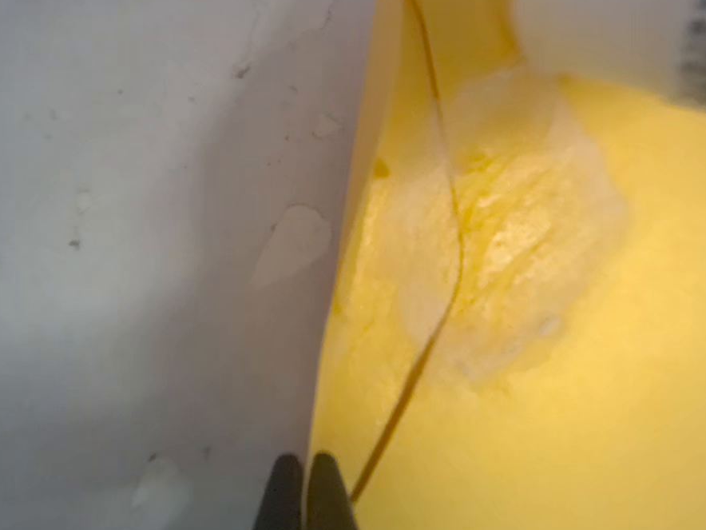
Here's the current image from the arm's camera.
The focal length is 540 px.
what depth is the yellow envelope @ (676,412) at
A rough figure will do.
around 14 centimeters
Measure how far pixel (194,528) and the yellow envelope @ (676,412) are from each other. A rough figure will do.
around 11 centimeters
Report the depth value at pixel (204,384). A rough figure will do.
around 10 centimeters
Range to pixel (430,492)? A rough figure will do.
around 12 centimeters
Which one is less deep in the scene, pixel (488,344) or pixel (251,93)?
pixel (251,93)
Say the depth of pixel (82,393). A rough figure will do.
around 9 centimeters
